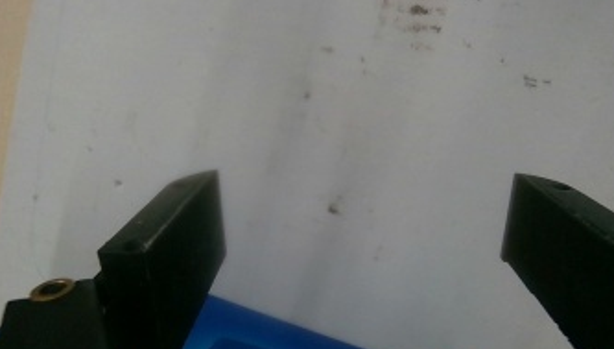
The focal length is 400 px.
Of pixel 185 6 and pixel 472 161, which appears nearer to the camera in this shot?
pixel 472 161

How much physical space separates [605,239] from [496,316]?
0.691 ft

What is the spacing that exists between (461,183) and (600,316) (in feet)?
0.61

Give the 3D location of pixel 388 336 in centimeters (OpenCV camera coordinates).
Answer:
(5.4, 10.8, 26.1)

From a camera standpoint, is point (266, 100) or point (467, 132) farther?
point (266, 100)

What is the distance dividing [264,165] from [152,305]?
0.20 m

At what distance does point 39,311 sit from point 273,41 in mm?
226

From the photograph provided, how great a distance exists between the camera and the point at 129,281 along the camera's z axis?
71 mm

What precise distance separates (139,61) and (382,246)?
207 mm

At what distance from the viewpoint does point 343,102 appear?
0.26 m

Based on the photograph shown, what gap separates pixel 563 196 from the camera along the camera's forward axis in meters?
0.08

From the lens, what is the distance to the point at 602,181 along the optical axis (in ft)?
0.76

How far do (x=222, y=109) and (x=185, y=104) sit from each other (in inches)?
1.04

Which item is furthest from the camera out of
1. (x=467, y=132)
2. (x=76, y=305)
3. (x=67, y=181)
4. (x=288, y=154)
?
(x=67, y=181)

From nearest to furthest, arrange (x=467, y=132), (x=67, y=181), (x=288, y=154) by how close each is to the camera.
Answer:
1. (x=467, y=132)
2. (x=288, y=154)
3. (x=67, y=181)

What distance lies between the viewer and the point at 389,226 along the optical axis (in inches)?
10.09

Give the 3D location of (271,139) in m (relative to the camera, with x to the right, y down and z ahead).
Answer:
(-0.023, -0.023, 0.266)

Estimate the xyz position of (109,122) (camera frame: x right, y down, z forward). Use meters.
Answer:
(-0.138, -0.036, 0.287)

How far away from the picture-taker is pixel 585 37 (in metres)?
0.23

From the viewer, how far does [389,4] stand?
0.25 meters

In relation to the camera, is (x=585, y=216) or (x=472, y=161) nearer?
(x=585, y=216)

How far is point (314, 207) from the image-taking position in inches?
10.41

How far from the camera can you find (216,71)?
270 mm
